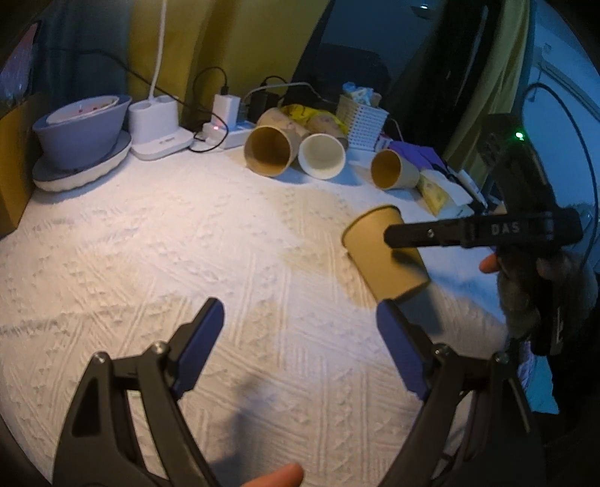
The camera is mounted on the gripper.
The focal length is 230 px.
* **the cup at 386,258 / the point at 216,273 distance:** 14.3cm
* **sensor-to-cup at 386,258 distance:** 18.6cm
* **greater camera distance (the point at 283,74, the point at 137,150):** the point at 283,74
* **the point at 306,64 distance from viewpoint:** 42.9cm
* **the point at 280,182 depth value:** 31.4cm
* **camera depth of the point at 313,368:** 14.6cm
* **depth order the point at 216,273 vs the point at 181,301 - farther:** the point at 216,273
